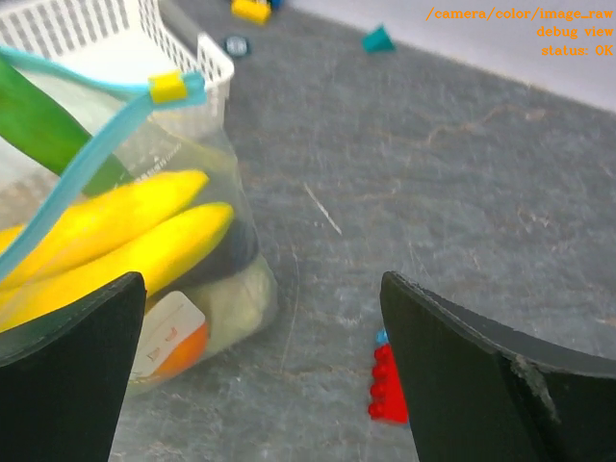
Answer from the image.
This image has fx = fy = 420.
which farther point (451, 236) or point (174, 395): point (451, 236)
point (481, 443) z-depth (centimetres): 8
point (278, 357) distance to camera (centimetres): 37
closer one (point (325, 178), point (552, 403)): point (552, 403)
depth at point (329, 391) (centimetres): 37
